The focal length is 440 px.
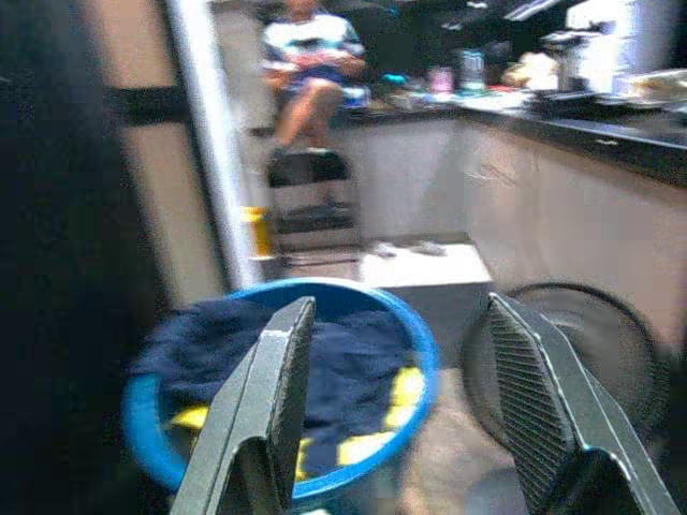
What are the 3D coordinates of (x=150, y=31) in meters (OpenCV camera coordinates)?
(-0.457, -0.535, 1.038)

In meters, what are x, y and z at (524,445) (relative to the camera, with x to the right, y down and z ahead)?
(0.035, 0.036, 0.084)

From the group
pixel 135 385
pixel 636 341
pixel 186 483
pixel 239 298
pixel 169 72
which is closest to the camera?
pixel 186 483

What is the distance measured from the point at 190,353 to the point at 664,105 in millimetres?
1364

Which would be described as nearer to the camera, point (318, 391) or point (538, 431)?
point (538, 431)

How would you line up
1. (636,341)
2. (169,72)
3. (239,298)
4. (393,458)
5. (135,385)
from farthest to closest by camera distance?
(169,72), (636,341), (239,298), (135,385), (393,458)

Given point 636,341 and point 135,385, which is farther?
point 636,341

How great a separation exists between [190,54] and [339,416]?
3.530ft

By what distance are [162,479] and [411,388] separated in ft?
0.748

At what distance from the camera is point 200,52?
3.895ft

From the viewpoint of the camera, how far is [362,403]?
16.72 inches

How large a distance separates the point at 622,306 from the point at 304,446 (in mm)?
586

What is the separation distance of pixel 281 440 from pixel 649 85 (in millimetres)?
1559

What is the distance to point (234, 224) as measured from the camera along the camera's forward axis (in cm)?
135.2

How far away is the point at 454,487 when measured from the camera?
3.402 feet

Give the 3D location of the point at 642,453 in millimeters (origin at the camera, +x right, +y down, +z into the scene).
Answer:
(45, 30, 66)

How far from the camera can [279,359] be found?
0.267 feet

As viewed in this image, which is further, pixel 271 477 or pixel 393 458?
pixel 393 458

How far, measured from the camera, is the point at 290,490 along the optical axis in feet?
0.286

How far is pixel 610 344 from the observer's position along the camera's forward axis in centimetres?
71.3

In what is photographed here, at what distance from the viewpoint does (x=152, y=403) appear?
1.349ft

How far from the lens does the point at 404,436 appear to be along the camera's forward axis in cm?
34.0

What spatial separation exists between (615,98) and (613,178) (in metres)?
0.545
